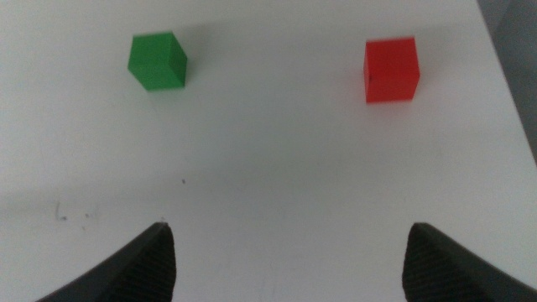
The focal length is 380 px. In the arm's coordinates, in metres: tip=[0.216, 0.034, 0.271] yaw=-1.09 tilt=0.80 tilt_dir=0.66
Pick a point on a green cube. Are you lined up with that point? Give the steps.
Green cube: at (157, 59)
Going straight down, the gripper lands at: (325, 301)
Error right in the picture ≈ -0.179 m
Error up in the picture ≈ 0.258 m
Picture right, in the arm's axes = (cos(yaw), sin(yaw)) = (cos(-1.09), sin(-1.09)) = (0.462, -0.887)
Picture up, in the arm's axes = (-sin(yaw), cos(yaw)) = (0.887, 0.462)
Move = error right * picture right + error up * picture up = -0.179 * (0.462, -0.887) + 0.258 * (0.887, 0.462) = (0.146, 0.278) m
Target = tip + move = (0.216, 0.034) + (0.146, 0.278) = (0.362, 0.312) m
Length of the move = sqrt(0.146^2 + 0.278^2) = 0.314 m
Lined up (within 0.02 m)? 0.314 >= 0.02, so no
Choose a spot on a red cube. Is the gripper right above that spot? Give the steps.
Red cube: at (390, 61)
Going straight down, the gripper lands at: (325, 301)
Error right in the picture ≈ 0.079 m
Error up in the picture ≈ 0.224 m
Picture right, in the arm's axes = (cos(yaw), sin(yaw)) = (cos(-1.09), sin(-1.09)) = (0.462, -0.887)
Picture up, in the arm's axes = (-sin(yaw), cos(yaw)) = (0.887, 0.462)
Move = error right * picture right + error up * picture up = 0.079 * (0.462, -0.887) + 0.224 * (0.887, 0.462) = (0.235, 0.033) m
Target = tip + move = (0.216, 0.034) + (0.235, 0.033) = (0.451, 0.067) m
Length of the move = sqrt(0.235^2 + 0.033^2) = 0.237 m
Lined up (within 0.02 m)? 0.237 >= 0.02, so no
